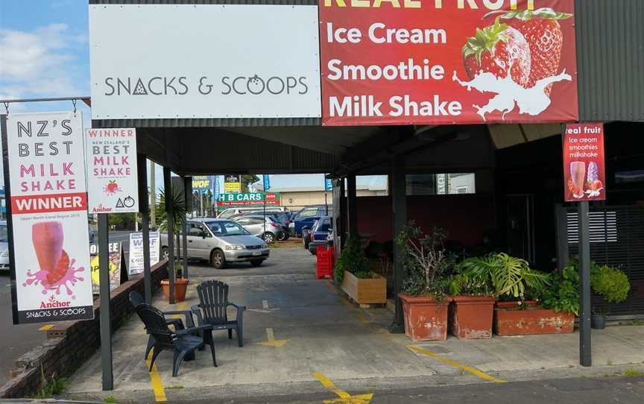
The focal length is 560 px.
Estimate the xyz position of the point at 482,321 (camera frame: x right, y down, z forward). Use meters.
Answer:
(2.35, 1.75, 8.15)

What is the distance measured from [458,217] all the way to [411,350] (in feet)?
29.0

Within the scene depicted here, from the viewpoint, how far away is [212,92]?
652 centimetres

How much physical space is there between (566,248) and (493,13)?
393 cm

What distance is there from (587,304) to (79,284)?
6126 millimetres

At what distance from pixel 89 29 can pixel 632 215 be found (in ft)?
27.8

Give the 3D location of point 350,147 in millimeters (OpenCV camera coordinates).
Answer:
(610, -1165, 11836)

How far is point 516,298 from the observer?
336 inches

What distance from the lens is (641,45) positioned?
23.6 feet

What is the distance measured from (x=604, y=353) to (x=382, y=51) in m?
4.89

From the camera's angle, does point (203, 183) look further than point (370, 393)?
Yes

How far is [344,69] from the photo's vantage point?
22.1 feet

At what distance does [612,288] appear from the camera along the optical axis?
8.55 m

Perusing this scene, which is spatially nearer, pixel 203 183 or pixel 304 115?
pixel 304 115

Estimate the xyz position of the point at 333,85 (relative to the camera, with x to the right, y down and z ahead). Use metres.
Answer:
(0.14, -1.41, 6.74)

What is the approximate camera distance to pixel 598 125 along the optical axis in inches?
280

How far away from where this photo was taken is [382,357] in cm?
734

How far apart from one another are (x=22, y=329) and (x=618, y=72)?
10330 millimetres

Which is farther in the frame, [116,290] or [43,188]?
[116,290]

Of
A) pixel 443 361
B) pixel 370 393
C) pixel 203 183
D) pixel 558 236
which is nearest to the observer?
pixel 370 393

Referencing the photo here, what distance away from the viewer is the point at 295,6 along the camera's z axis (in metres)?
6.68

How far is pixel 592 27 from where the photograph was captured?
716 centimetres

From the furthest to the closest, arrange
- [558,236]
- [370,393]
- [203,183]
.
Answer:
[203,183] → [558,236] → [370,393]
